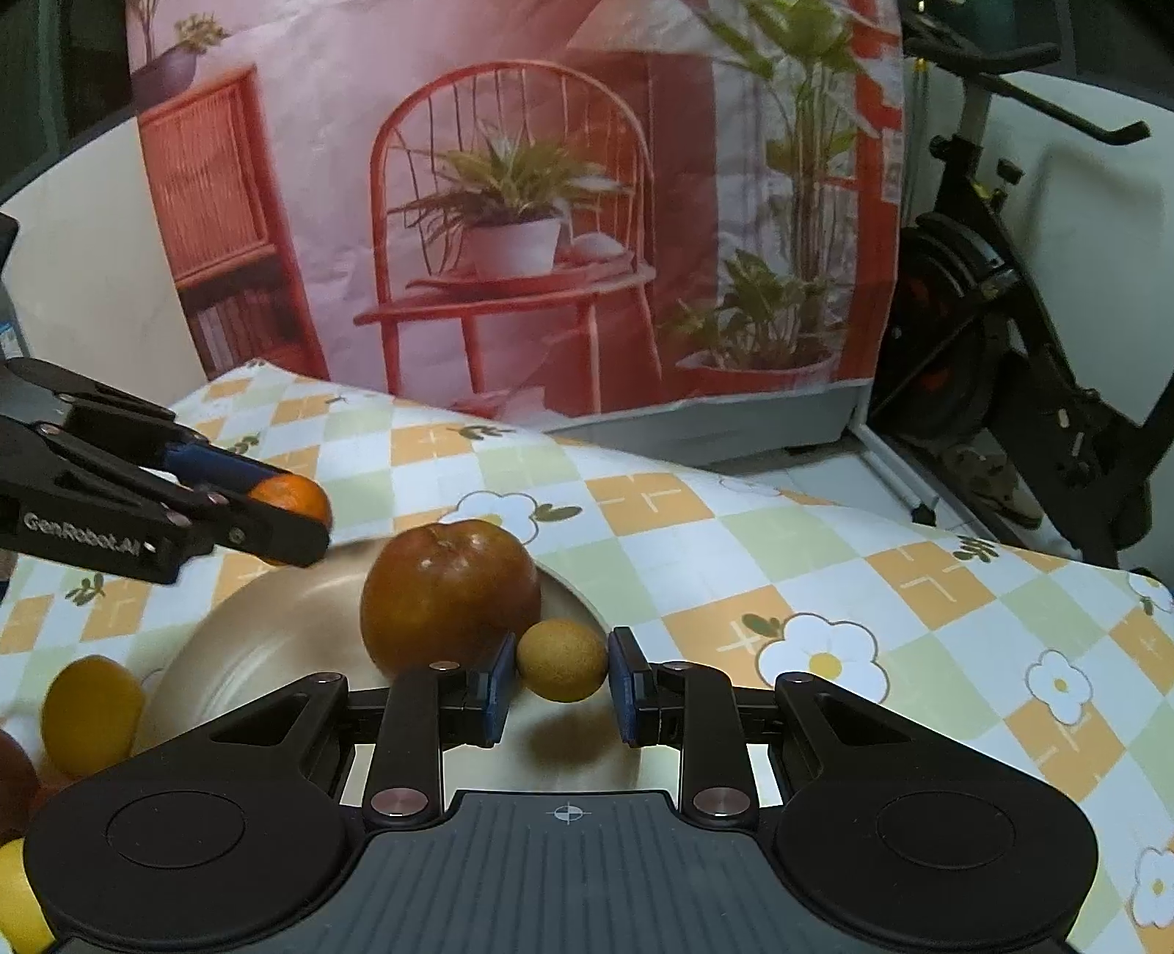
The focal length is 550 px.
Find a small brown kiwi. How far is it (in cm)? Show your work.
Position in the image: (560, 654)
Edges: (562, 618), (562, 701)
Apparent size = 701 − 618 = 83 px
True size ≈ 2.1 cm
Depth = focal length × true size / apparent size = 550 × 2.1 / 83 = 13.9 cm
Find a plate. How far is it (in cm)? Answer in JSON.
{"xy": [291, 624], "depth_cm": 22.4}
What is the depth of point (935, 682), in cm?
18.1
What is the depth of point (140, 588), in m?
0.264
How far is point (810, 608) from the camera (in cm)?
22.2
